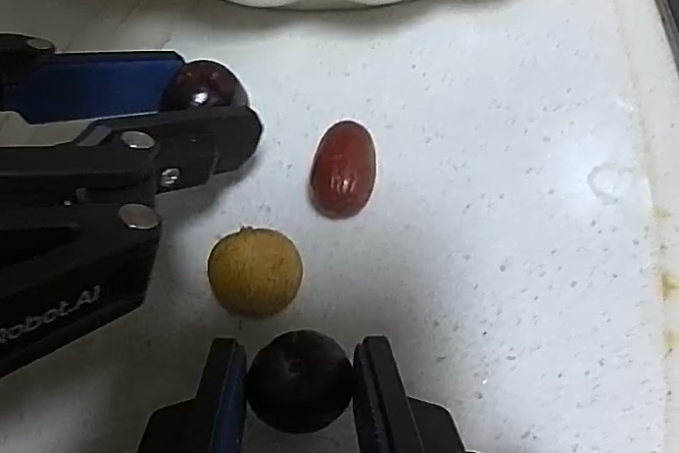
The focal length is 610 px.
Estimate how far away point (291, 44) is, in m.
0.228
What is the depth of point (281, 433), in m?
0.130
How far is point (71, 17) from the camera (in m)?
0.270
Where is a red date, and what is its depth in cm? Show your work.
Location: (341, 183)
Endpoints: (313, 162), (375, 177)
Apparent span = √((375 − 313)² + (177 − 162)²) = 64 px
Actual span ≈ 1.8 cm
Depth = focal length × actual span / apparent span = 610 × 1.8 / 64 = 17.2 cm
